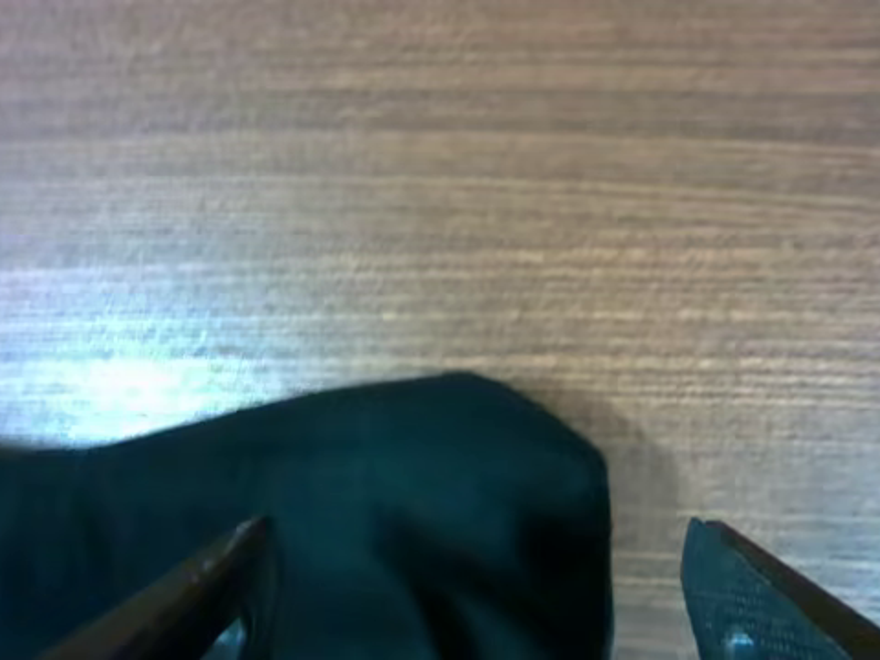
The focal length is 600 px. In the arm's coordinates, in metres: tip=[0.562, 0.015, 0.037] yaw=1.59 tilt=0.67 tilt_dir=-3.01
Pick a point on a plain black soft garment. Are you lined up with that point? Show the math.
Plain black soft garment: pixel (424, 484)
Spot straight below the gripper: (511, 523)
Gap right in the picture ~ -0.021 m
Gap up in the picture ~ 0.008 m
Picture right, in the arm's axes = (cos(yaw), sin(yaw)) = (cos(1.59), sin(1.59)) = (-0.019, 1.000)
Picture up, in the arm's axes = (-sin(yaw), cos(yaw)) = (-1.000, -0.019)
Move = gap right * picture right + gap up * picture up = -0.021 * (-0.019, 1.000) + 0.008 * (-1.000, -0.019) = (-0.008, -0.021) m
Target = tip + move = (0.562, 0.015) + (-0.008, -0.021) = (0.554, -0.006) m
Distance to move = sqrt((-0.008)**2 + (-0.021)**2) = 0.022 m
Lined up (within 0.02 m)? 0.022 >= 0.02, so no
